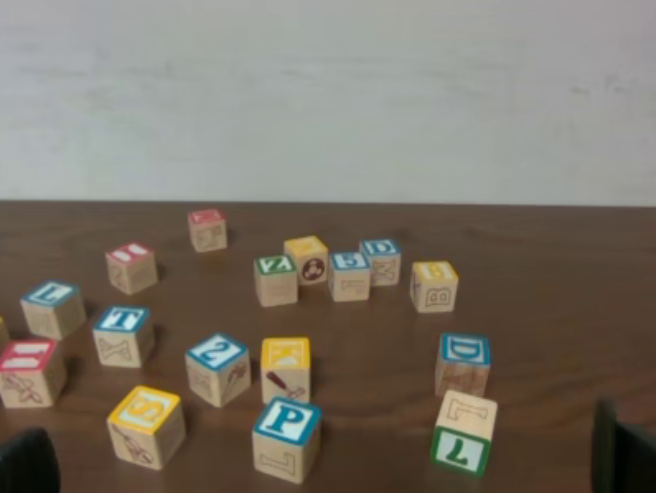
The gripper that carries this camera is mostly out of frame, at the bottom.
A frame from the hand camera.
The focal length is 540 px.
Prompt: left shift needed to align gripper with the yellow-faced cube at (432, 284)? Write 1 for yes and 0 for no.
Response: 0

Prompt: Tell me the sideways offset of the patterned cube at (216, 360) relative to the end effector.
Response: 65 mm left

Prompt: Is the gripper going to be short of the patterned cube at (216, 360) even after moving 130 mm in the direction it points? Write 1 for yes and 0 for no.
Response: 1

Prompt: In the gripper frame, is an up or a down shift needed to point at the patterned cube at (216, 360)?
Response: down

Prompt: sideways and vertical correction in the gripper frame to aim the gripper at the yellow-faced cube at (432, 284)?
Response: 87 mm right and 106 mm down

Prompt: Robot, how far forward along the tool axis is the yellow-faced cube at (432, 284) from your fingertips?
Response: 315 mm

